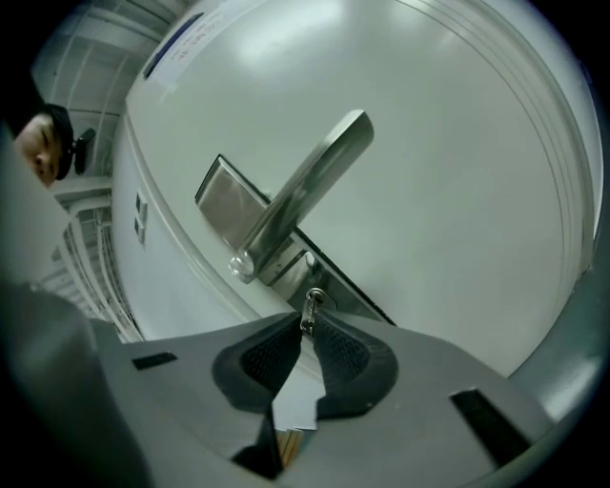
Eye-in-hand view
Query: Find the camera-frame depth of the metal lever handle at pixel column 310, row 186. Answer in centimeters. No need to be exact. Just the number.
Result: 7
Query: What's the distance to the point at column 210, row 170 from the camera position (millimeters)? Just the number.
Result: 146
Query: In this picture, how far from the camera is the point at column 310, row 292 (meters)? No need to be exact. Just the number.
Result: 0.15
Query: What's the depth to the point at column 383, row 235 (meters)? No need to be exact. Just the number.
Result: 0.13
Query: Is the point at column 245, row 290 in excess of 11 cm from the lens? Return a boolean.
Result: True
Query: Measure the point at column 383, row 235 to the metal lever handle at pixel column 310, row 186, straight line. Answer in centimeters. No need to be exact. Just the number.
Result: 10
